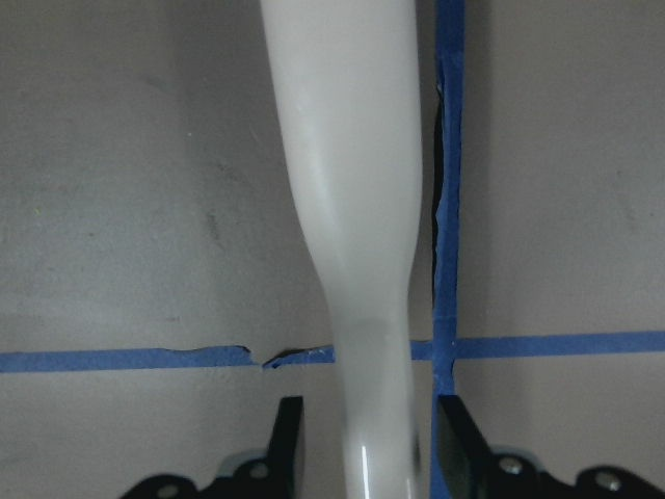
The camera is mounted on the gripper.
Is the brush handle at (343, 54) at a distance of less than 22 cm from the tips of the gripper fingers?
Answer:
yes
